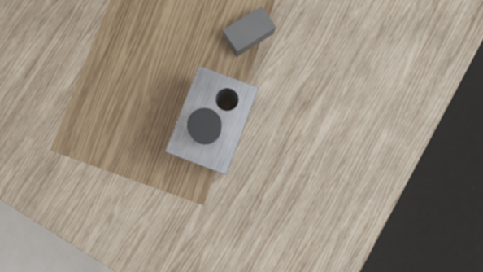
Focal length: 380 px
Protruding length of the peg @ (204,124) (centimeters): 3.2
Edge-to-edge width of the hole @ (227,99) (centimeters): 2.7
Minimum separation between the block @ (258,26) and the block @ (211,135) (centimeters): 4.9
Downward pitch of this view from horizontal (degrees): 83
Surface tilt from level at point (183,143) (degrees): 0
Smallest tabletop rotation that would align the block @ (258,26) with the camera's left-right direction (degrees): 33
